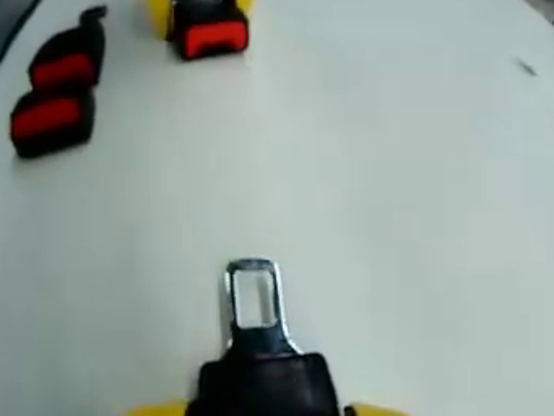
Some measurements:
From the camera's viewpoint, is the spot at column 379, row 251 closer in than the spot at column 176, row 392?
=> no
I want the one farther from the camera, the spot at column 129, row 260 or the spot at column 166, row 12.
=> the spot at column 166, row 12
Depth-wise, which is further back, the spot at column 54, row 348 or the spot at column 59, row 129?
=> the spot at column 59, row 129
